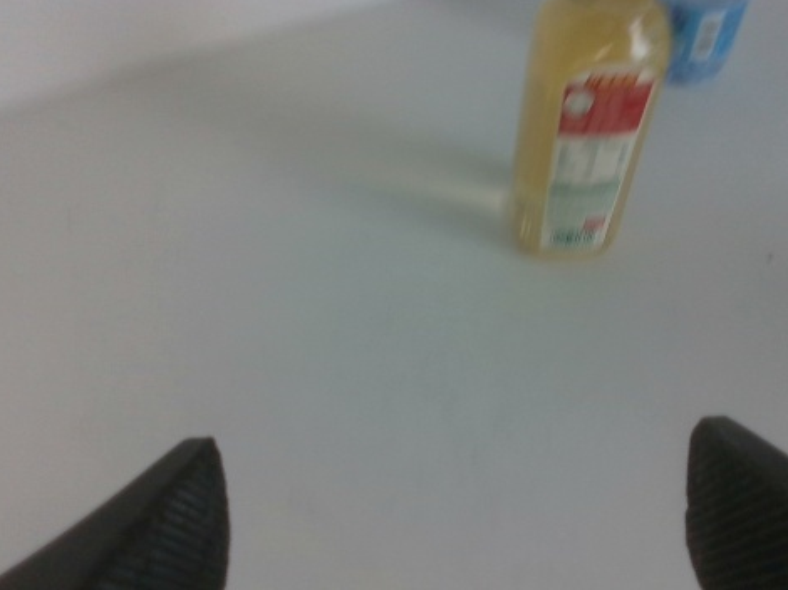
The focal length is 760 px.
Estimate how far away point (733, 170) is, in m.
0.490
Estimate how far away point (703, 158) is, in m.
0.497
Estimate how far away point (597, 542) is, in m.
0.332
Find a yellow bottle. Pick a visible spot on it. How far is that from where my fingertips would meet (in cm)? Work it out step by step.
Where the fingertips would meet: at (471, 473), depth ≈ 11.9 cm
Yellow bottle: at (601, 42), depth ≈ 32.8 cm
Ahead = object depth - fingertip depth = 32.8 - 11.9 = 20.9 cm
Right of the fingertips ≈ 6.2 cm
Down from the fingertips ≈ -13.6 cm
Straight-line distance = √(ahead² + right² + down²) = √(20.9² + 6.2² + (-13.6)²) = 25.7 cm
